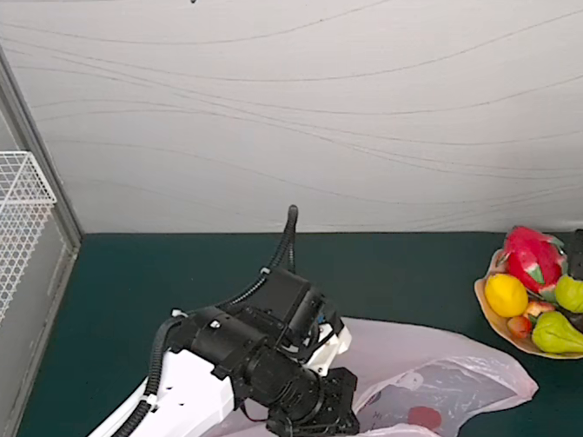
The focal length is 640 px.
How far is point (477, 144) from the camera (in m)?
1.102
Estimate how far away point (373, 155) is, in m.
1.147
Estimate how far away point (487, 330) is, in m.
1.031
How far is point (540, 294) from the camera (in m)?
1.085
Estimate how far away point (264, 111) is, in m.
1.074
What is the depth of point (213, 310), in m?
0.588
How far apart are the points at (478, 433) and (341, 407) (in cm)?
38.1
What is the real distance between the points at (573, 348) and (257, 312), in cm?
59.6
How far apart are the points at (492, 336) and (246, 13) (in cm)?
62.2
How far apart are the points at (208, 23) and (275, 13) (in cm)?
10.2
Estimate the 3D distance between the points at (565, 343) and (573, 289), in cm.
11.1
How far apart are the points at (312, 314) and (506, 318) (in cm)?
52.4
